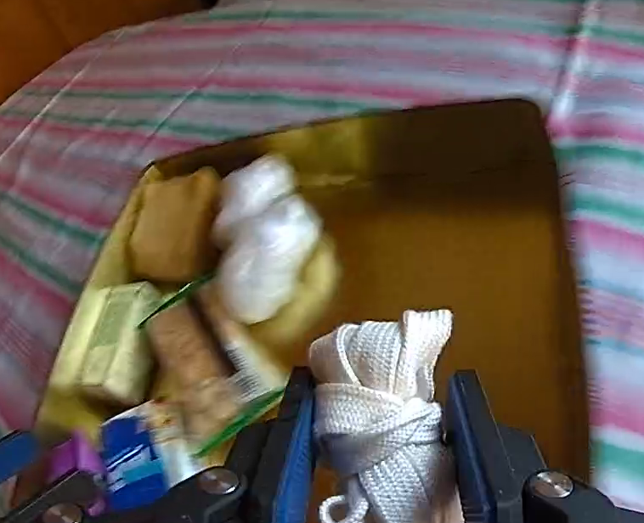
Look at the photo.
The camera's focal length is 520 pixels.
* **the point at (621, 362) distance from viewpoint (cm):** 22.5
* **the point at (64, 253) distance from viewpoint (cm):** 43.5
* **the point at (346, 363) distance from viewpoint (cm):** 11.1
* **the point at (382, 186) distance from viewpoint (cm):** 33.8
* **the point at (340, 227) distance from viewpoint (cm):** 32.7
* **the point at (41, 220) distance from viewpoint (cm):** 48.5
